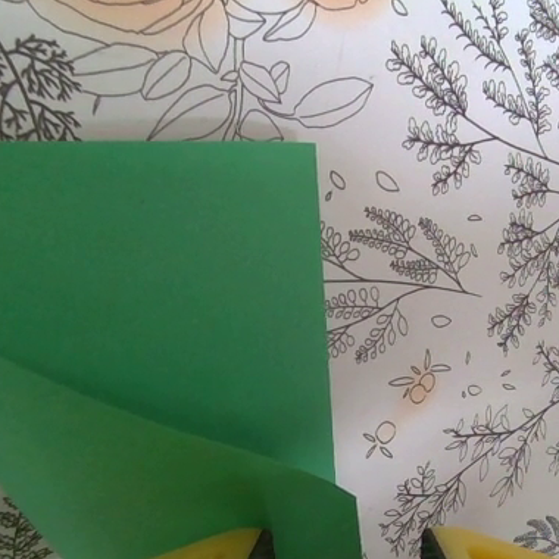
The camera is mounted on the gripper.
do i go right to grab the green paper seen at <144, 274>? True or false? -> false
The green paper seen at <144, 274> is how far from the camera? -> 3.7 inches
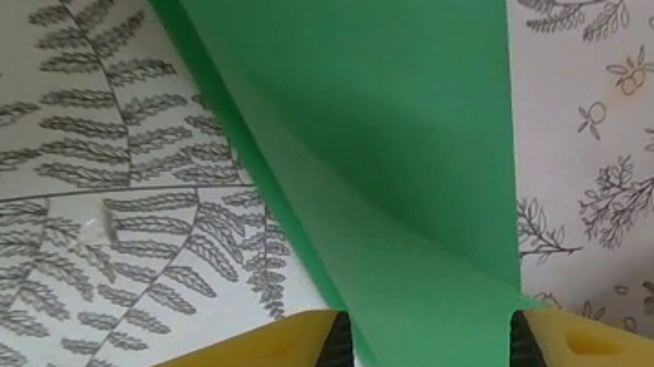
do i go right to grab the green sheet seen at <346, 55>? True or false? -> false
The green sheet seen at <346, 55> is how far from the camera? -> 5.6 inches
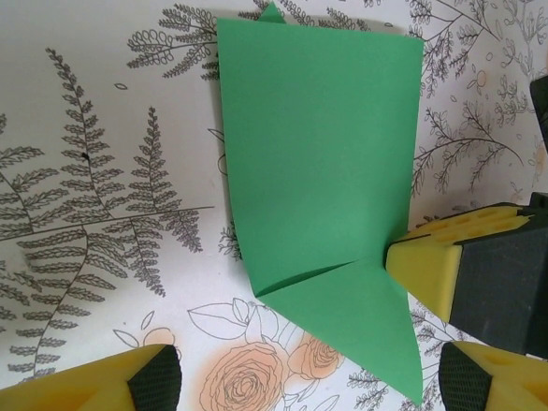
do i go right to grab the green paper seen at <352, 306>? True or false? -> true
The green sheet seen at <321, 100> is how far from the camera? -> 5.7 inches
